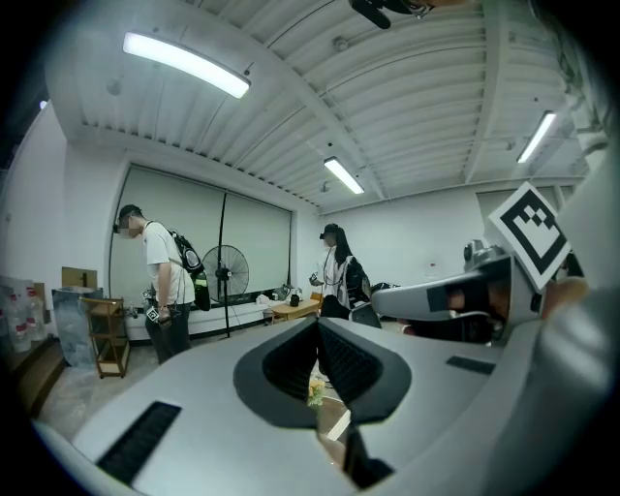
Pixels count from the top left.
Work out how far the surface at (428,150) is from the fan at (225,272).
approx 3.51 m

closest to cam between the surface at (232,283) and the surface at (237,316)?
It looks like the surface at (232,283) is nearer.

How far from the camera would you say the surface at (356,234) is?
Roughly 3.66 m.

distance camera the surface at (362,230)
Its depth is about 3.58 m.

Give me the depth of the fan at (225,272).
I'd say 1.75 m.

